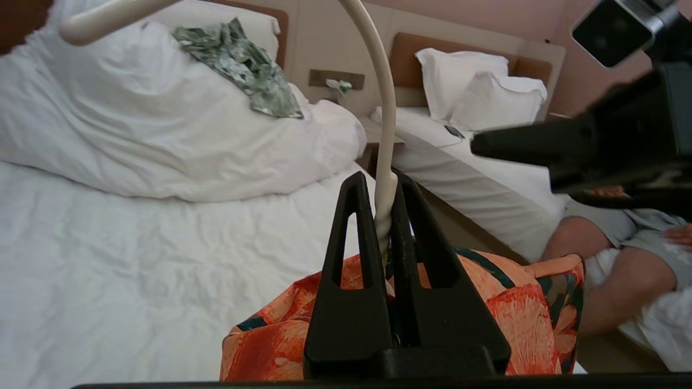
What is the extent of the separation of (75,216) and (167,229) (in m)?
0.192

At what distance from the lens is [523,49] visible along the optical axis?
2.492m

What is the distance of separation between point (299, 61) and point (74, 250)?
1432mm

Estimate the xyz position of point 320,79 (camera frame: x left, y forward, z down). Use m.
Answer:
(0.142, 1.914, -0.665)

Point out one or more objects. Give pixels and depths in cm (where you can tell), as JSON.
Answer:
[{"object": "hanger", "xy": [385, 135]}, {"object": "bunched duvet", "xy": [162, 135], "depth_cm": 83.3}, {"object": "shirt", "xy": [519, 302]}, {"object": "bed", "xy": [108, 259], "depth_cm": 66.5}, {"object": "green leaf-print garment", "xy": [243, 65], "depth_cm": 92.0}]

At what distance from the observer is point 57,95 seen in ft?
2.746

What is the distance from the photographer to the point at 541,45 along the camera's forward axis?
94.45 inches

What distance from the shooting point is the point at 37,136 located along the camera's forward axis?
82.3cm

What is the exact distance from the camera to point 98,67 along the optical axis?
78.8 cm

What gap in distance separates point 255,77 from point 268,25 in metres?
0.708

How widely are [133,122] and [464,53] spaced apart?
6.558 feet

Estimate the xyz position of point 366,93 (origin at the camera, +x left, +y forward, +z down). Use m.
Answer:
(-0.118, 2.079, -0.642)

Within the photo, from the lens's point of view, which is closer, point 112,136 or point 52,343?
point 52,343

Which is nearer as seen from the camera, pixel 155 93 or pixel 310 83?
pixel 155 93

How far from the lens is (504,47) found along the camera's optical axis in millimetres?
2418

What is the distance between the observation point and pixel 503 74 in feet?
7.648

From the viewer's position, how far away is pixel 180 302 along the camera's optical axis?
611 millimetres

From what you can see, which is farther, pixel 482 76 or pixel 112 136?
pixel 482 76
